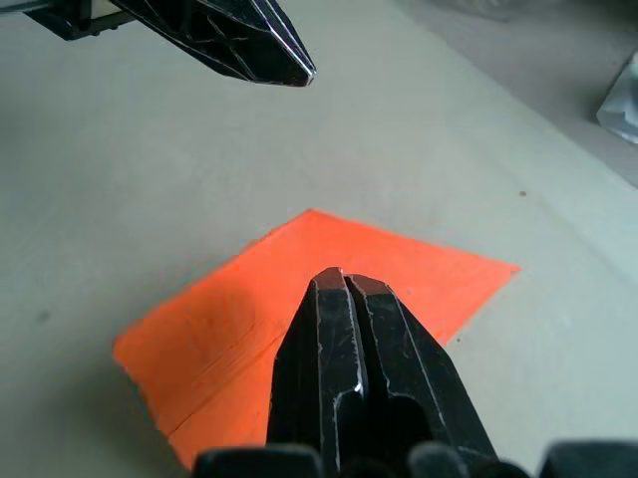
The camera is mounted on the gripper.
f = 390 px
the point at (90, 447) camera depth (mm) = 124
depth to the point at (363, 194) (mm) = 189
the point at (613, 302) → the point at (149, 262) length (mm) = 197
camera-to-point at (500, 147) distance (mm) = 214
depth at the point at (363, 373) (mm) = 62
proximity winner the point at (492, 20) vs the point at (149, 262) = point at (149, 262)
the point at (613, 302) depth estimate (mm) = 163
